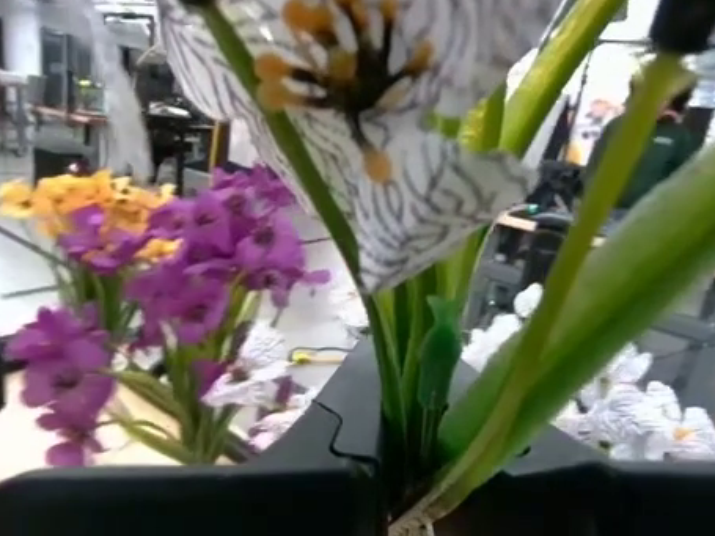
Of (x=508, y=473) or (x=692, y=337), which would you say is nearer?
(x=508, y=473)

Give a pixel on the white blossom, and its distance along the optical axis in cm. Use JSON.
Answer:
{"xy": [359, 98], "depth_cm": 6.1}

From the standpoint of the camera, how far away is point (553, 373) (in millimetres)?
59

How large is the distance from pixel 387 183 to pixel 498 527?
46 millimetres

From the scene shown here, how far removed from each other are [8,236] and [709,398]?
486.3 cm

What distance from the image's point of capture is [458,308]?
7.6 cm

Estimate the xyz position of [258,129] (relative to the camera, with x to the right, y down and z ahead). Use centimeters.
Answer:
(-1.3, -1.9, 6.9)

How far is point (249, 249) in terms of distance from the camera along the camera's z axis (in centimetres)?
24.2

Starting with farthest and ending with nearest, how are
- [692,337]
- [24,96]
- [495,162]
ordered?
[24,96]
[692,337]
[495,162]

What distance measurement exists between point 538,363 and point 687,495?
0.080 ft

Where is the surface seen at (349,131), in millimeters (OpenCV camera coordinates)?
(-1, -17, 63)

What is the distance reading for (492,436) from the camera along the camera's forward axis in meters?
0.063

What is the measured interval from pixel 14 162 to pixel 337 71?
614.9 centimetres

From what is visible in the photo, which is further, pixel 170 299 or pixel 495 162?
pixel 170 299

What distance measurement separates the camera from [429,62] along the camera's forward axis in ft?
0.192

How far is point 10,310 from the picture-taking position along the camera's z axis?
2.689 metres

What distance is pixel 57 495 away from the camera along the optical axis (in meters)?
0.034

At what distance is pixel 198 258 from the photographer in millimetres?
237
